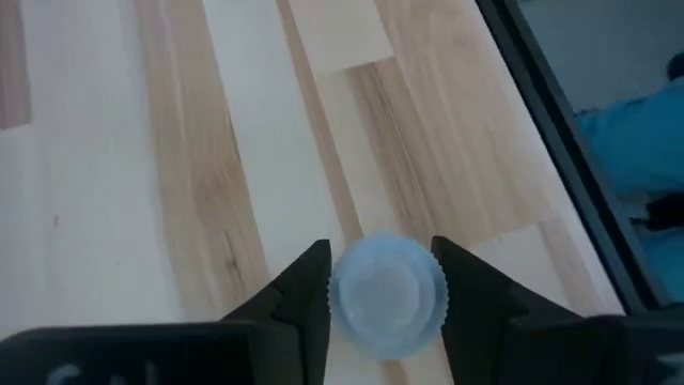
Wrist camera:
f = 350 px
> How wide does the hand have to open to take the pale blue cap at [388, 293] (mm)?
31 mm
